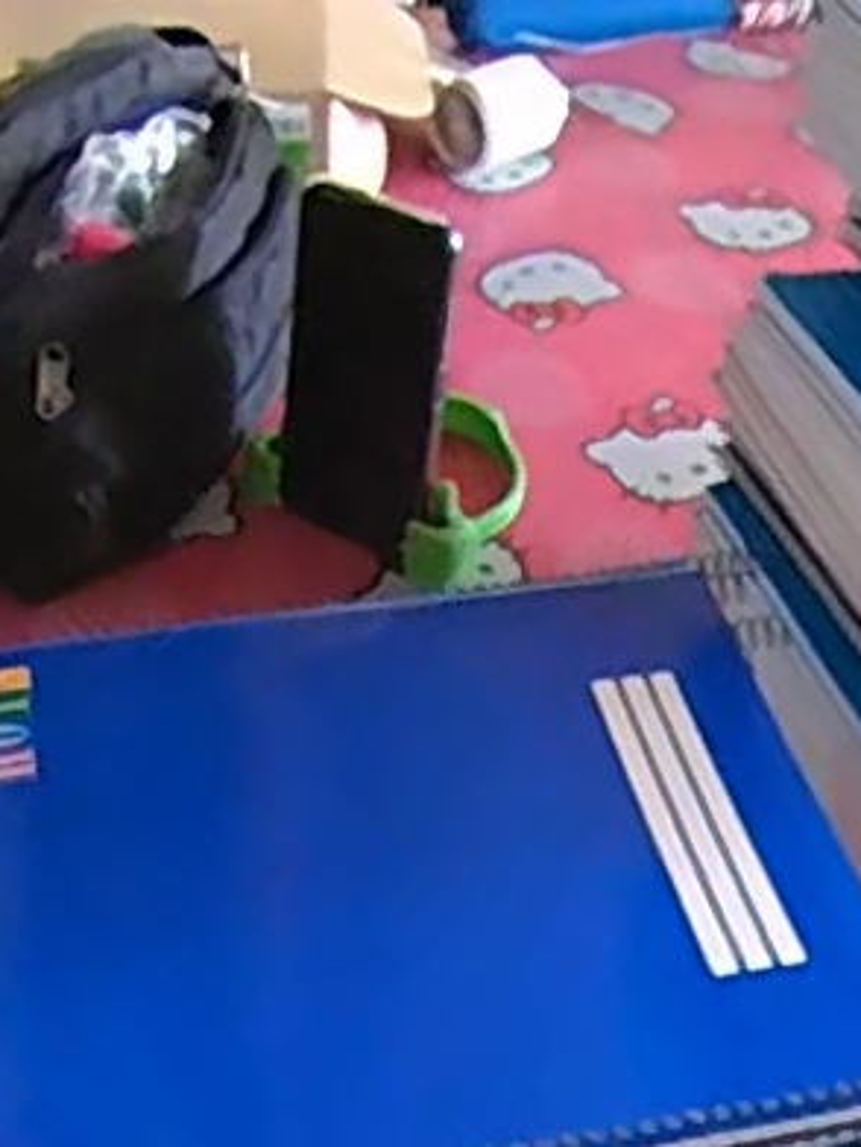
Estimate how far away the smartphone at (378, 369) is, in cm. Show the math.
Edge pixels: (380, 196), (346, 540)
Real span parallel to the image plane ~ 14.8 cm
Span in the image = sqrt((380 - 346)**2 + (540 - 196)**2) = 346 px
Focal length ~ 1680 px
Depth = focal length * real span / span in the image = 1680 * 14.8 / 346 = 71.9 cm
